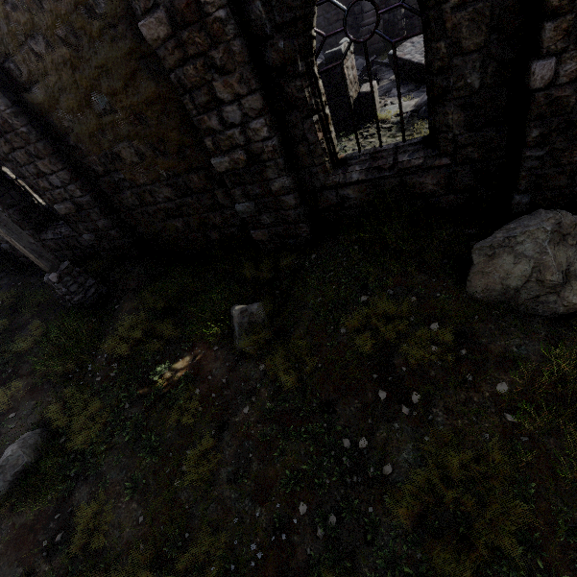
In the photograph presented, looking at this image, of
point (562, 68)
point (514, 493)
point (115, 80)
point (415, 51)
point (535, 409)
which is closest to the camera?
point (514, 493)

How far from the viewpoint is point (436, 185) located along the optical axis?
507 centimetres

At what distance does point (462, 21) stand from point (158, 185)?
597cm

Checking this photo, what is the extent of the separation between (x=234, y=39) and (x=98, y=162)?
4571mm

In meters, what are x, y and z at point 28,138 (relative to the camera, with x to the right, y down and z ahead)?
(-5.60, -3.21, 6.58)

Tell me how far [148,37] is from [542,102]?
5211mm

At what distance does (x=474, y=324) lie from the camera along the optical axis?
12.9 ft

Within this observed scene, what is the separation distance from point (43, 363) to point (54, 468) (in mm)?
2710

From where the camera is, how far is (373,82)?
9.04 metres

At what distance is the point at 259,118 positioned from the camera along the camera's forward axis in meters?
4.81

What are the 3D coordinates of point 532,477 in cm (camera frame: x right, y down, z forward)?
(224, 174, 282)

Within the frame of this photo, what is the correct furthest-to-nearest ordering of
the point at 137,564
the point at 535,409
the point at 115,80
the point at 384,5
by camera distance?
the point at 384,5, the point at 115,80, the point at 137,564, the point at 535,409

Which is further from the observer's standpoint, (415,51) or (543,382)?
(415,51)

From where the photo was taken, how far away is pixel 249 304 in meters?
6.10

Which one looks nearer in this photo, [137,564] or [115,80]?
[137,564]

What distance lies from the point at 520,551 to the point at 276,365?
11.3 ft

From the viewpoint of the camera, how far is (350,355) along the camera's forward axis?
14.5 feet

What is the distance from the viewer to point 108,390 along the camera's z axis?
5.91 m

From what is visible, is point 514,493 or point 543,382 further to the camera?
point 543,382

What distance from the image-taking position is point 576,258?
3735 mm

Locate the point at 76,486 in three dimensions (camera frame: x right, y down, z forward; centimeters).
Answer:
(-347, 324, 490)

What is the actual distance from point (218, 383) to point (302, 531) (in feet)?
8.51

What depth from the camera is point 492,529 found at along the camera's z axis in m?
2.67
